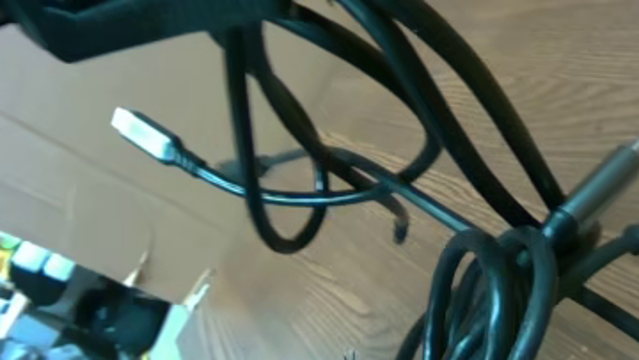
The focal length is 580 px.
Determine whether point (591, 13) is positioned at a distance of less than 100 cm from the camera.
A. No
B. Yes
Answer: B
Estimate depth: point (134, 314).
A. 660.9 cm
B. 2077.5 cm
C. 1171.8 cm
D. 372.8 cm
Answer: D
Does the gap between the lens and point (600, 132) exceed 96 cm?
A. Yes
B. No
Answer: B
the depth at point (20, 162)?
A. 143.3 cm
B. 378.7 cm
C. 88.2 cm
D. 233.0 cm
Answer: C
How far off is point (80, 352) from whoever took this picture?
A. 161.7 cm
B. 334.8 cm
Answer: A
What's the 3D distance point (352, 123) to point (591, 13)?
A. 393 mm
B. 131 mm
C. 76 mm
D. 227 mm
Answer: A
